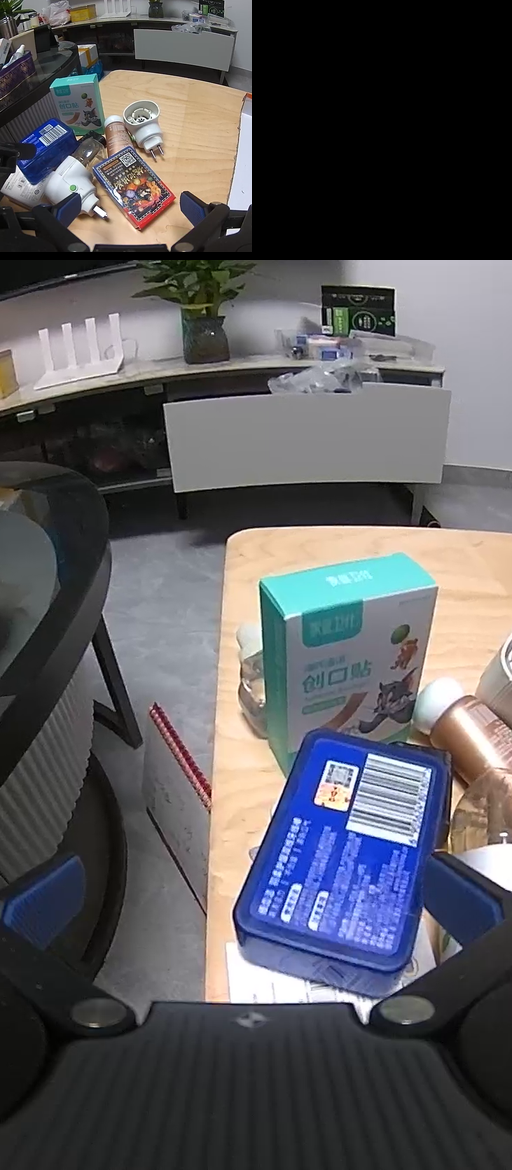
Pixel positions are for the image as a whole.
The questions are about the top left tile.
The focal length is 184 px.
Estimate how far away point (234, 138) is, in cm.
28.9
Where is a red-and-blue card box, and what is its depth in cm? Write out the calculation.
Pixel: (133, 189)
Edge pixels: (109, 157), (157, 215)
Apparent size = sqrt((157 - 109)^2 + (215 - 157)^2) = 75 px
Real size: about 9.1 cm
Depth = focal length * real size / apparent size = 184 * 9.1 / 75 = 22.3 cm
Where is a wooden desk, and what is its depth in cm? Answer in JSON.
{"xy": [198, 106], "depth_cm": 35.6}
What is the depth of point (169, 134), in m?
0.301
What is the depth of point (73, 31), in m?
1.124
